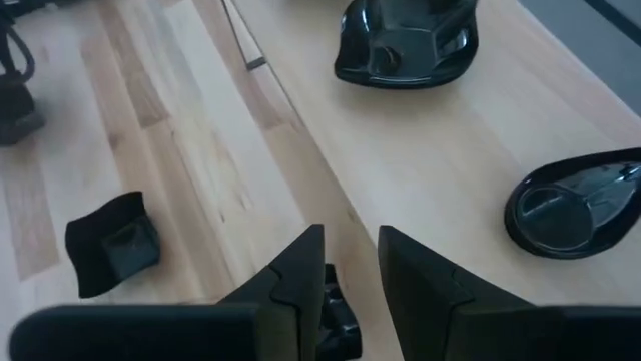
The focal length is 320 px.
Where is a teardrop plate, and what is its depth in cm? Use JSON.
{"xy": [576, 205], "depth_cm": 16.9}
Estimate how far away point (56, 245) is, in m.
0.36
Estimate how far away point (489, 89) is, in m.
0.22
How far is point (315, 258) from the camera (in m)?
0.08
